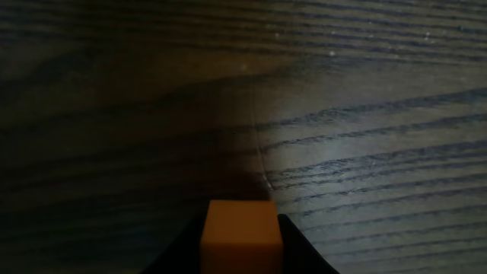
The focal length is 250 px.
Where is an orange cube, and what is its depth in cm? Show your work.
Position in the image: (240, 243)
Edge pixels: (202, 237), (281, 237)
Size in the image = 281 − 202 = 79 px
True size ≈ 2.4 cm
Depth = focal length × true size ÷ size in the image = 250 × 2.4 ÷ 79 = 7.6 cm
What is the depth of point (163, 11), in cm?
8.3
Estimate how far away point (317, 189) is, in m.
0.103
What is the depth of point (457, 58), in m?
0.096
